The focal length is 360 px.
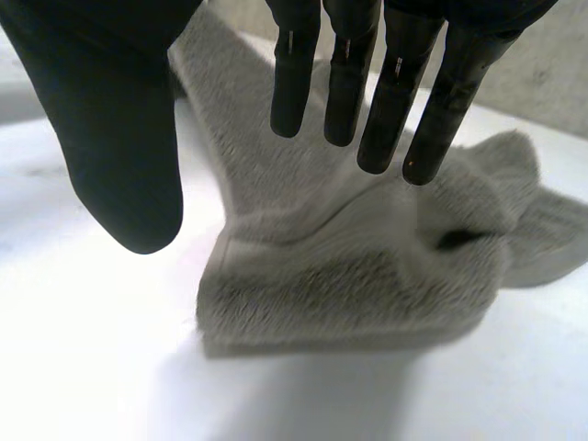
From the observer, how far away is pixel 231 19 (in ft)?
3.037

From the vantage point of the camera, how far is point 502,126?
0.600 m

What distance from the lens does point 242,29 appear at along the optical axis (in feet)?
3.003

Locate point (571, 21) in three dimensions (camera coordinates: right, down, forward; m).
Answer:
(0.439, -0.307, 0.563)

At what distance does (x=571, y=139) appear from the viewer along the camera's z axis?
60.1 centimetres

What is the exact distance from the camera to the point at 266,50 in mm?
823

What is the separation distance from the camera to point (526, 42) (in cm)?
60.2

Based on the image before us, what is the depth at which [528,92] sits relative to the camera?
62.7 centimetres

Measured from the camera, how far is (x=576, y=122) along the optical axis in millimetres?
605

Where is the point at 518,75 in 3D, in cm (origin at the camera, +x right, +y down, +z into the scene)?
(39.8, -24.8, 62.7)

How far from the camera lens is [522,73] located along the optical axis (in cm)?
62.2
